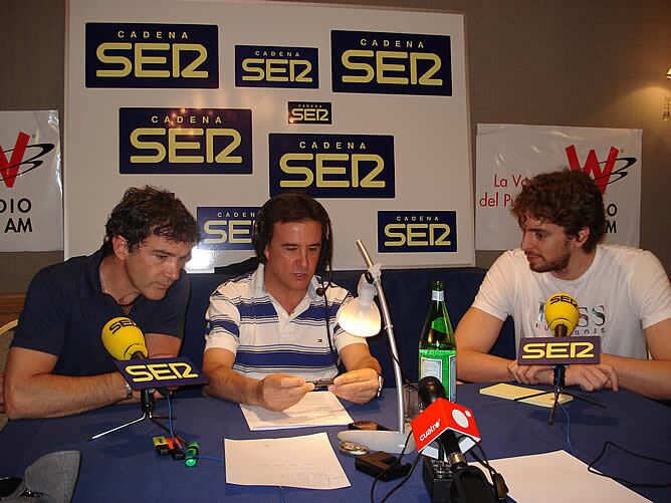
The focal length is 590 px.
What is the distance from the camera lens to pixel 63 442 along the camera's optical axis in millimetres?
1419

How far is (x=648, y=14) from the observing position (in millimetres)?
4168

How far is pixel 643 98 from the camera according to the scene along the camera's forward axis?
4176 mm

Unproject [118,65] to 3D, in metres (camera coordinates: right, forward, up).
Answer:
(-1.25, 3.36, 1.07)

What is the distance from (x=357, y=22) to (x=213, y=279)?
1.81 meters

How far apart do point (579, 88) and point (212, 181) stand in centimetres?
261

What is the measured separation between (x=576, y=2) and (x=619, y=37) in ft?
1.33

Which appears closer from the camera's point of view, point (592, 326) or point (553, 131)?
point (592, 326)

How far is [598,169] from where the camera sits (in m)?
3.99

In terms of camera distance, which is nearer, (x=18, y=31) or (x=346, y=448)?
(x=346, y=448)

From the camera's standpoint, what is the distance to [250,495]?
3.74 ft

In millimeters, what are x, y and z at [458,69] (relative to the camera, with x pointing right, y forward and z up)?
(775, 3691, 1146)

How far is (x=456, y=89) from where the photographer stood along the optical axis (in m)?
3.68

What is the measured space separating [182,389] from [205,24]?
2.09 meters

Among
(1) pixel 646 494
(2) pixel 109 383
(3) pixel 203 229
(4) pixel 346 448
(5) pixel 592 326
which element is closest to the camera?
(1) pixel 646 494

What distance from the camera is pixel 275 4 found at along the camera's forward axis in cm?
349

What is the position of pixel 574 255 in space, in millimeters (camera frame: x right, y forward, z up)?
(974, 2391, -16)

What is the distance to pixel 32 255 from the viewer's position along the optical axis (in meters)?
3.46

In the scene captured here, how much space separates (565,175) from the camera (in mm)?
2477

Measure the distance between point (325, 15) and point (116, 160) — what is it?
59.7 inches

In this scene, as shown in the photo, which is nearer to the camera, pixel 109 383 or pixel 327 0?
pixel 109 383

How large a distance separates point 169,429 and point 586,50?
3845mm

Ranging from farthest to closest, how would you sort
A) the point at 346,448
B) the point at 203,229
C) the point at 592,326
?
the point at 203,229 → the point at 592,326 → the point at 346,448
